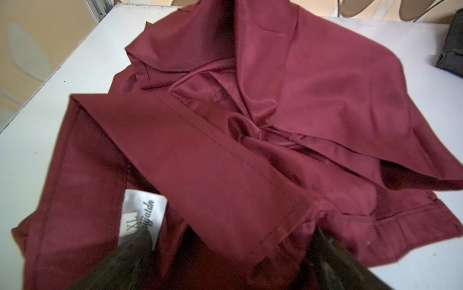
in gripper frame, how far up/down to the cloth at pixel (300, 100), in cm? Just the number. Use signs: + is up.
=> 5.8
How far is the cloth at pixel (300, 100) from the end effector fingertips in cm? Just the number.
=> 11.0
